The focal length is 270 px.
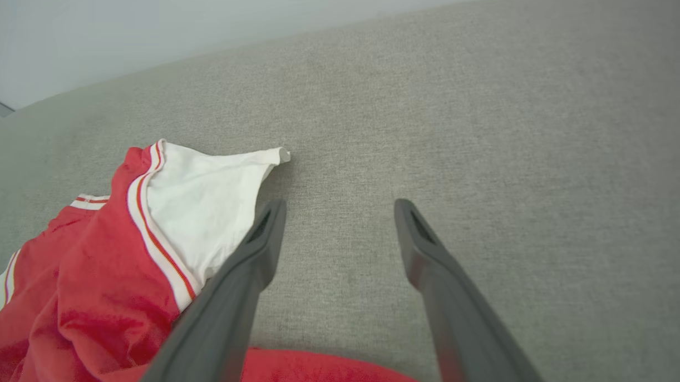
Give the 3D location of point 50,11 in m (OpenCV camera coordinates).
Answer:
(-0.559, -0.347, 0.472)

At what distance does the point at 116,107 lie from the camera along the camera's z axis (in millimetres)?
346

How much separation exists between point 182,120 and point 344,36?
0.203 metres

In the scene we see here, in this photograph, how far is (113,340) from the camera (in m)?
0.158

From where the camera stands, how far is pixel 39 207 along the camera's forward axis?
28.1 cm

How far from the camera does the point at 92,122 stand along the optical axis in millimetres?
340

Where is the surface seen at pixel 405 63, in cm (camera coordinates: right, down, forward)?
(6.2, -12.3, 25.9)

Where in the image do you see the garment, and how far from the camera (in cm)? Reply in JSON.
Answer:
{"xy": [109, 272], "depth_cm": 17.7}

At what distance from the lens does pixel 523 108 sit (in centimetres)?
20.9

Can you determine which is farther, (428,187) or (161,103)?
(161,103)

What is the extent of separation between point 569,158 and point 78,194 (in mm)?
446

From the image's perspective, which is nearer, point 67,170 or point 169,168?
point 169,168

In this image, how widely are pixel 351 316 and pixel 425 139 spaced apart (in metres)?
0.139

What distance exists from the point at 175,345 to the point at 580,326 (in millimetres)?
193

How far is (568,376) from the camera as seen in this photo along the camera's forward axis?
0.136m

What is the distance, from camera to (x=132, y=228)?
0.191m

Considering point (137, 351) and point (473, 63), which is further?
point (473, 63)

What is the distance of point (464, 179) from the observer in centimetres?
19.0
